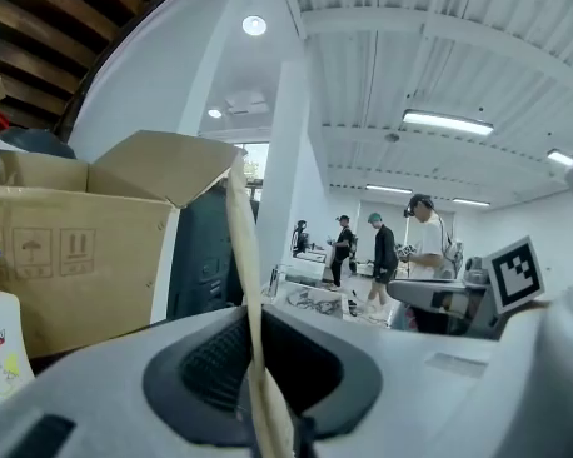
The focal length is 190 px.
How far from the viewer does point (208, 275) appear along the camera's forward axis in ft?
3.15

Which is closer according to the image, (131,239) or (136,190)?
(131,239)

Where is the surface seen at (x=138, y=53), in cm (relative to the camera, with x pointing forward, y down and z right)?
(72.1, -121.4, -95.0)

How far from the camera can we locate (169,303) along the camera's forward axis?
0.77 metres

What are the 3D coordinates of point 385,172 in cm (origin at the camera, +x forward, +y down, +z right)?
(428.6, -130.9, 240.3)

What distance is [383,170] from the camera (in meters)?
4.25

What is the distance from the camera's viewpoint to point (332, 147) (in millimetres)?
3527

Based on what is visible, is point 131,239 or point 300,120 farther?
point 300,120

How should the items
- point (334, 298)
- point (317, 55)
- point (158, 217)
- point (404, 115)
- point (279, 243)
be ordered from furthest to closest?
point (404, 115), point (317, 55), point (279, 243), point (334, 298), point (158, 217)

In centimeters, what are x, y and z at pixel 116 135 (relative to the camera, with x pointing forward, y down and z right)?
(65.5, -47.8, -84.7)

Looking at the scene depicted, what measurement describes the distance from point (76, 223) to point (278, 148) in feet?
4.44

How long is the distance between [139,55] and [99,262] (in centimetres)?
146.2

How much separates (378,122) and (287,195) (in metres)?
2.24

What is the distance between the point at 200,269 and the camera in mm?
899

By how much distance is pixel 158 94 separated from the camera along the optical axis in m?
0.59

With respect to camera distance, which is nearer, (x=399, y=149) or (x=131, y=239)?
(x=131, y=239)

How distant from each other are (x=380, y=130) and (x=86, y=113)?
3.65 metres

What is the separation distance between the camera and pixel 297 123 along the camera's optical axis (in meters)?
1.32

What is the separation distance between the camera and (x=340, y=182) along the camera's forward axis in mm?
4540

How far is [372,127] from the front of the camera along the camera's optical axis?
2.66m

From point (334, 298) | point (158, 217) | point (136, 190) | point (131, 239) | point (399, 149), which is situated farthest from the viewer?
point (399, 149)

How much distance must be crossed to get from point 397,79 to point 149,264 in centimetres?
261.9

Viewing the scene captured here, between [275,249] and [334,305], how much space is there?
52.3cm
